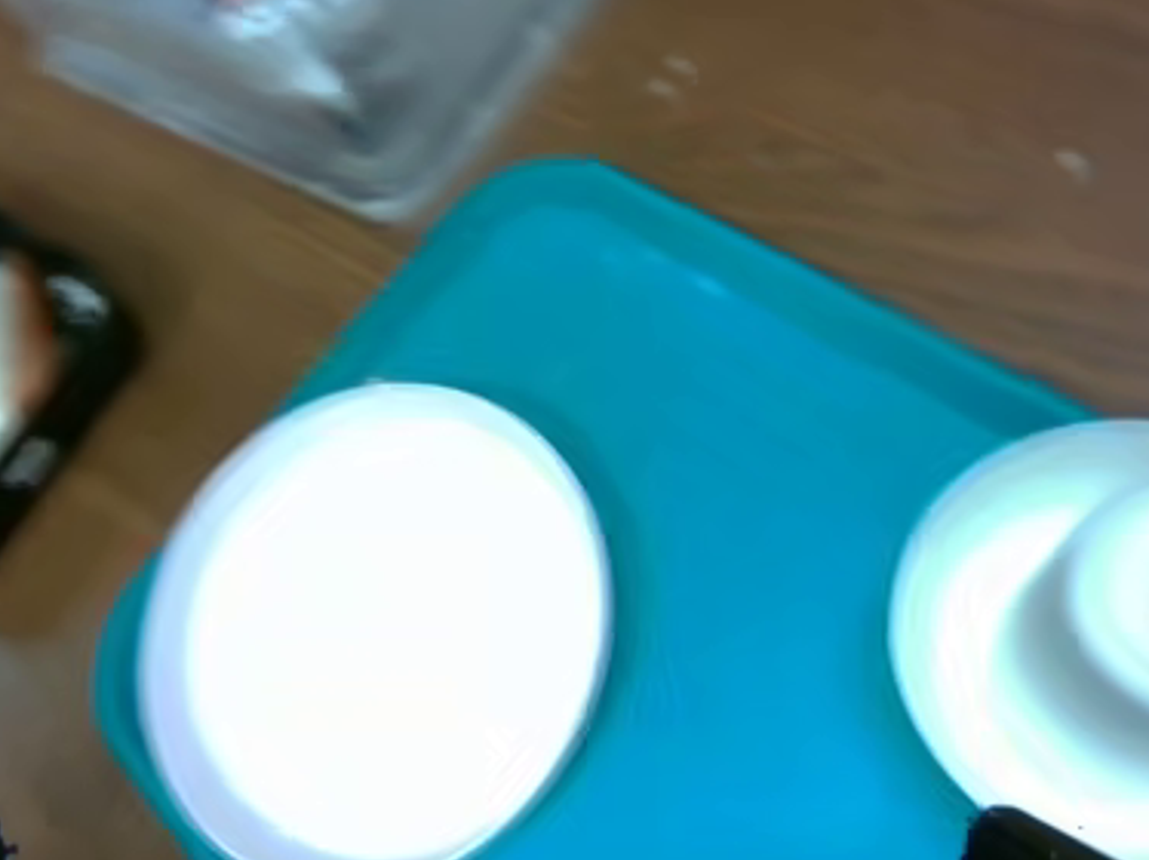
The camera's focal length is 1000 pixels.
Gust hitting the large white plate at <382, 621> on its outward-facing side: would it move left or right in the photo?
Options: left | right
right
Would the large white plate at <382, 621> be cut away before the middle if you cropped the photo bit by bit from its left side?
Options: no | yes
yes
